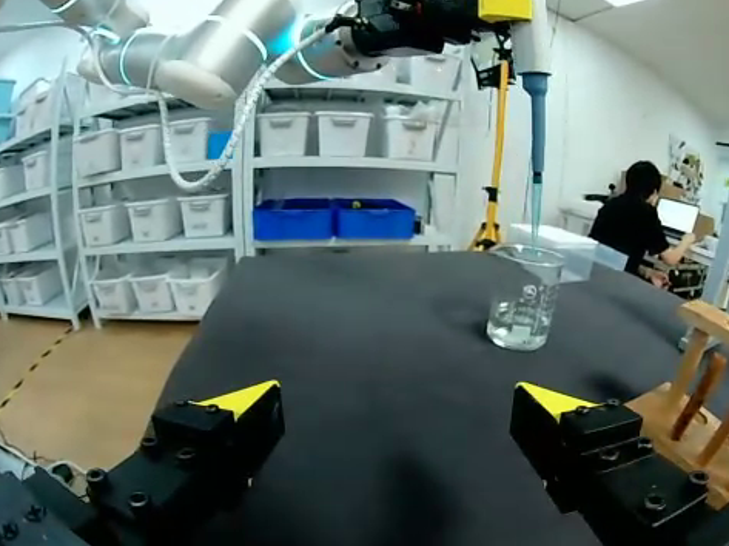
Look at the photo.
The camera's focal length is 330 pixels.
**Give the depth of the spot at column 500, row 216 relative to the camera. In cm, please. Reply in plain English.**
The z-distance from the camera to the spot at column 500, row 216 is 233 cm.

**Depth check: which is nearer the camera, the spot at column 398, row 16 or the spot at column 441, row 56? Reply in plain English.**
Of the spot at column 441, row 56 and the spot at column 398, row 16, the one nearer the lens is the spot at column 398, row 16.

**Is the spot at column 480, row 312 nearer the camera than the spot at column 657, row 276 is? Reply YES or NO.**
YES

